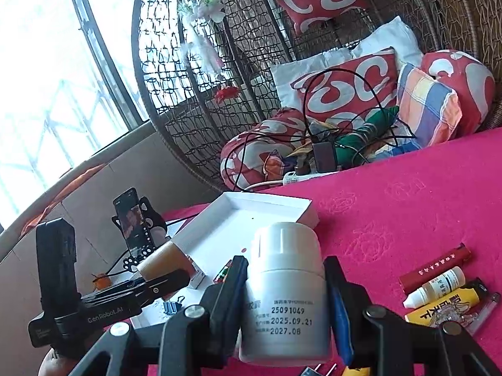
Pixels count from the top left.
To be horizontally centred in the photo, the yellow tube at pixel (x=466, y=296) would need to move left.
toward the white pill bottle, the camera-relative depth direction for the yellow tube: closer
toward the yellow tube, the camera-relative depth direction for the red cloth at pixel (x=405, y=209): closer
